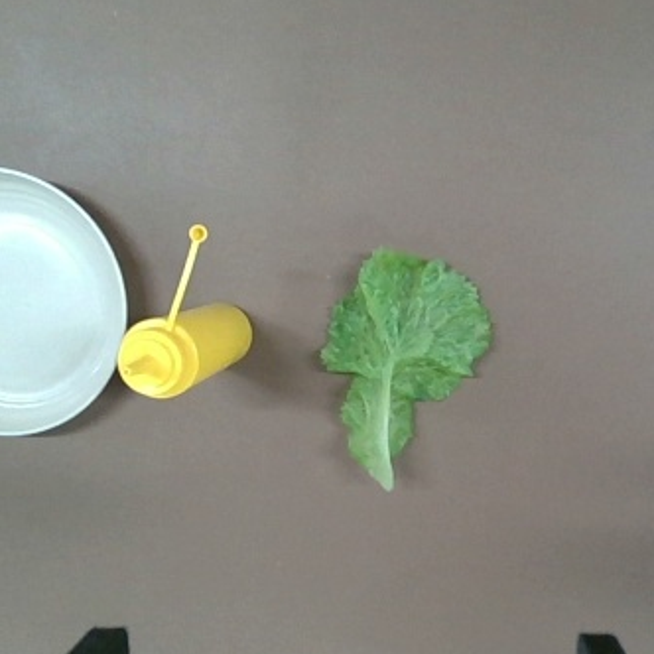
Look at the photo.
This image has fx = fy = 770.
If the yellow squeeze bottle seen at [176, 351] slid a bit rightward in the camera's view, would the room between it and the gripper become larger or smaller?
=> smaller
If this shot were displayed unmirrored, unlike a selfie preview, is the yellow squeeze bottle seen at [176, 351] on the left or right of the leaf?
=> left
